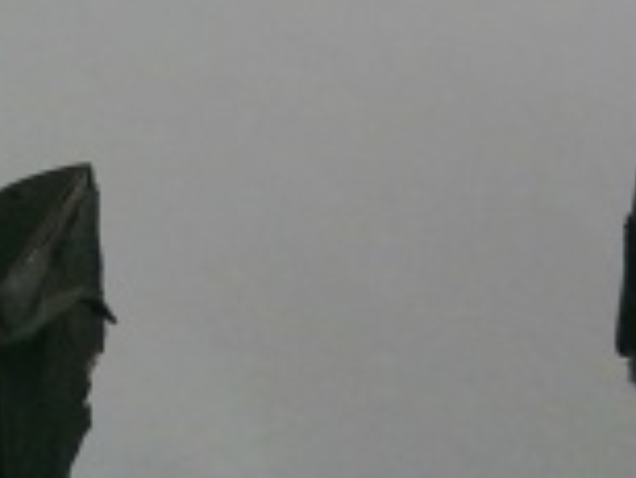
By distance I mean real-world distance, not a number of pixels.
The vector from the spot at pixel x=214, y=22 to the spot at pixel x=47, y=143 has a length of 2.7 inches.
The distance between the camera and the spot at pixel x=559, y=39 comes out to 11.3 inches.
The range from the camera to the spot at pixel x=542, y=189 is 10.1 inches.
